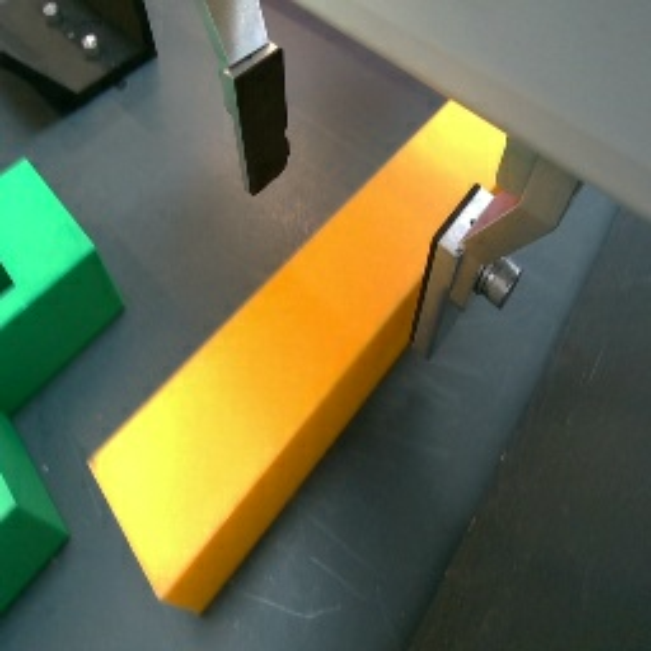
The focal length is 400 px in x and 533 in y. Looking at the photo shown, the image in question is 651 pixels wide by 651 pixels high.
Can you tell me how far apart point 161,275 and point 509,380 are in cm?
15.7

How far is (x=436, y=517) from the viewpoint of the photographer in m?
0.138

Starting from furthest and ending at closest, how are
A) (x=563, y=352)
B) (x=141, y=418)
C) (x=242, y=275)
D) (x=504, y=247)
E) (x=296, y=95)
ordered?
1. (x=296, y=95)
2. (x=242, y=275)
3. (x=563, y=352)
4. (x=141, y=418)
5. (x=504, y=247)

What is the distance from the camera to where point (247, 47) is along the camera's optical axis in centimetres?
13.9

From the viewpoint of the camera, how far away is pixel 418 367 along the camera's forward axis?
163 mm

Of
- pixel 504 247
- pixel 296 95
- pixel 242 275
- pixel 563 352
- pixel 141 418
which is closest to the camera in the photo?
pixel 504 247

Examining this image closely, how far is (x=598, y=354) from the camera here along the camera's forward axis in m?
0.139

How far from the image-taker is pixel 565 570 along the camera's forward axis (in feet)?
0.332

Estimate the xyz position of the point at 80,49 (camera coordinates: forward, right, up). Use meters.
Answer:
(0.258, -0.156, 0.136)

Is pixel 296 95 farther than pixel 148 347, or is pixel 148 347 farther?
pixel 296 95

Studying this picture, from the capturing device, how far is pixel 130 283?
0.603 feet

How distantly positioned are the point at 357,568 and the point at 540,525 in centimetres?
5.7

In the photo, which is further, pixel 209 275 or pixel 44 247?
pixel 209 275

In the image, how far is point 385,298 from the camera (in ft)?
0.434

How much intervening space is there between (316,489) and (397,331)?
5.2cm

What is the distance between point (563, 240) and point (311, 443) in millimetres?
149

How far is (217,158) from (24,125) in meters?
0.123

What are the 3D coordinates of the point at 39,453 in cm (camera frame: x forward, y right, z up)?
(15.0, -10.6, -3.7)

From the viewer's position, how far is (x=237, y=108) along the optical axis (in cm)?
14.0

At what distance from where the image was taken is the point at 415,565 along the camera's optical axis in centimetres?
13.2

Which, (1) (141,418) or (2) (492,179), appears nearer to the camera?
(1) (141,418)

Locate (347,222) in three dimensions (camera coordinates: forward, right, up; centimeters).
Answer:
(14.7, 1.1, 2.9)

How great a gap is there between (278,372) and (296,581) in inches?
2.11
